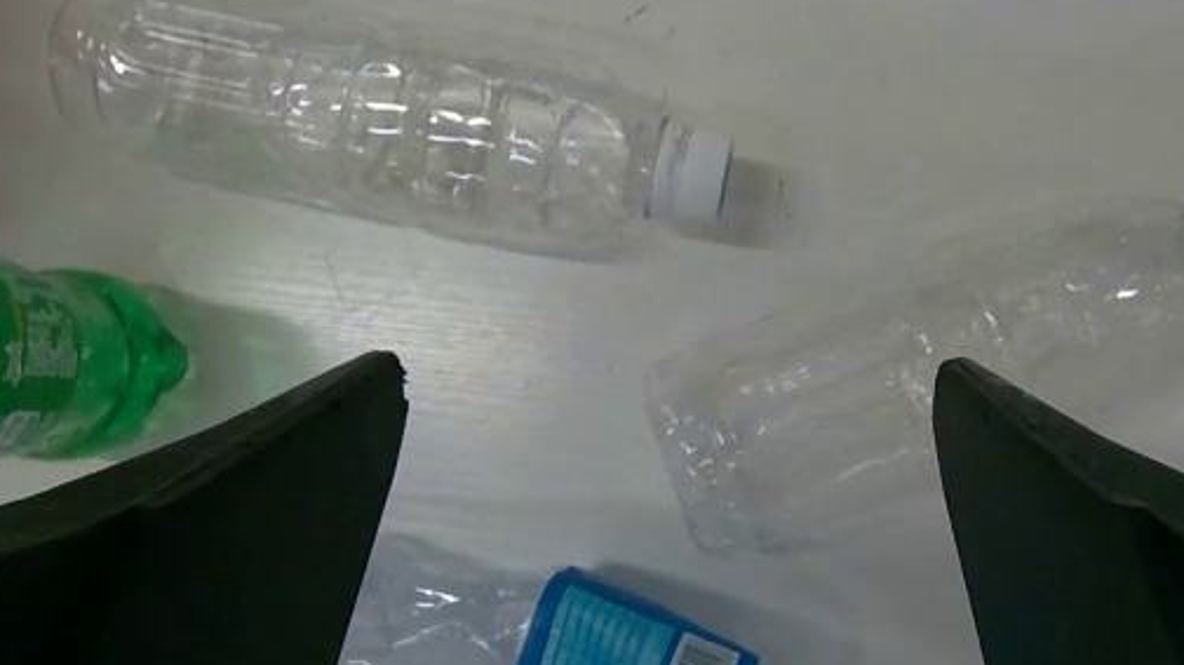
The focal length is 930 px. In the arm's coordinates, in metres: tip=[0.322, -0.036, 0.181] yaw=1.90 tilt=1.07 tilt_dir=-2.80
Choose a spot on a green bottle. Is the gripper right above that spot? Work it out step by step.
Green bottle: at (50, 365)
Where the gripper would land: (695, 411)
Error right in the picture: about -0.171 m
Error up in the picture: about 0.009 m
Picture right, in the arm's axes = (cos(yaw), sin(yaw)) = (cos(1.90), sin(1.90)) = (-0.323, 0.946)
Picture up, in the arm's axes = (-sin(yaw), cos(yaw)) = (-0.946, -0.323)
Move = error right * picture right + error up * picture up = -0.171 * (-0.323, 0.946) + 0.009 * (-0.946, -0.323) = (0.047, -0.165) m
Goal = tip + move = (0.322, -0.036) + (0.047, -0.165) = (0.369, -0.201) m
Distance to move = sqrt(0.047^2 + (-0.165)^2) = 0.172 m
Lined up (within 0.02 m)? 0.172 >= 0.02, so no
